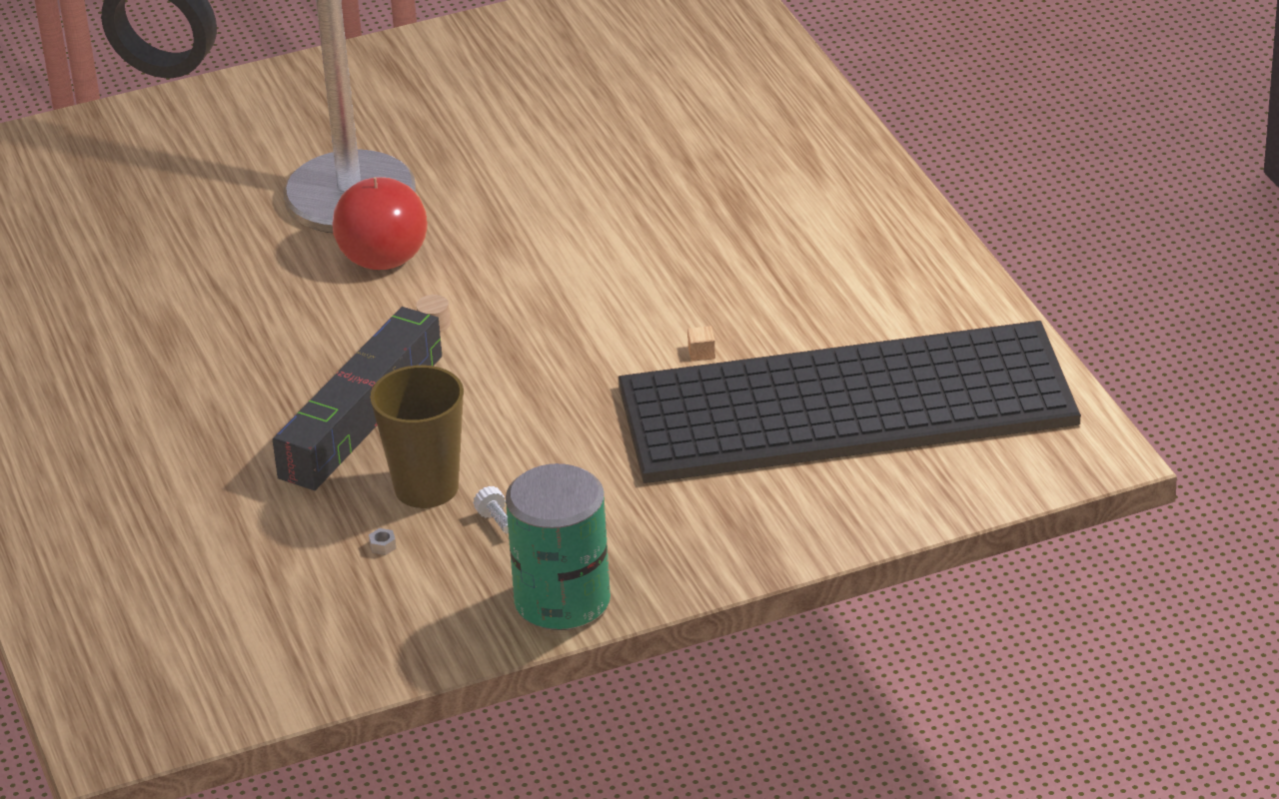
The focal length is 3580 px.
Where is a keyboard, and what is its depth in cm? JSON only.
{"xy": [845, 400], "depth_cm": 290.1}
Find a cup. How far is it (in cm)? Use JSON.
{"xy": [421, 432], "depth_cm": 278.4}
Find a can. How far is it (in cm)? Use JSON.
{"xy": [558, 546], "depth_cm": 266.4}
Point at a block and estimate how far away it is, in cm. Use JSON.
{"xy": [700, 343], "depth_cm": 296.8}
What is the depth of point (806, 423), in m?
2.880
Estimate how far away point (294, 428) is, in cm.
286.1
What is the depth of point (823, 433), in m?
2.869
